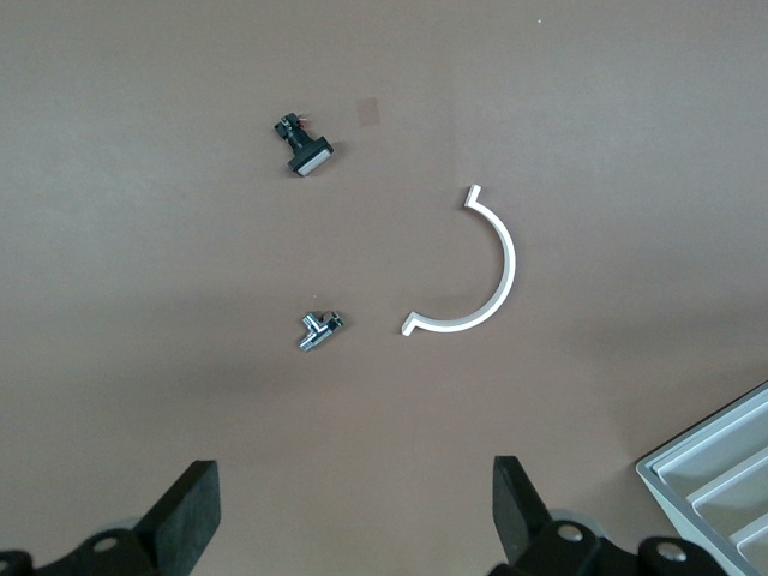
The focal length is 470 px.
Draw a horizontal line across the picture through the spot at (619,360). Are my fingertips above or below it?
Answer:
Below.
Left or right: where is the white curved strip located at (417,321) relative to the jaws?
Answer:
Right.
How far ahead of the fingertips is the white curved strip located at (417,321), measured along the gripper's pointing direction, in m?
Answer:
~0.396 metres.
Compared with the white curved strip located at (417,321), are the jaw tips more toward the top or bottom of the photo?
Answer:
Bottom.
